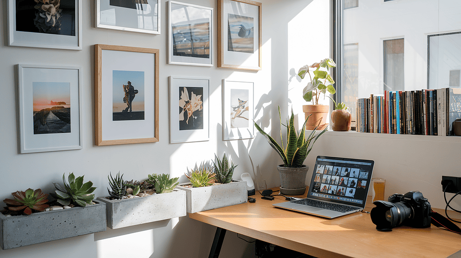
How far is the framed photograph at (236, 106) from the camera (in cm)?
240.8
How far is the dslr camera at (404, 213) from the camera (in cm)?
170.6
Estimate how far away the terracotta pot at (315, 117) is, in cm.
264.6
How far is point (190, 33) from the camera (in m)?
2.119
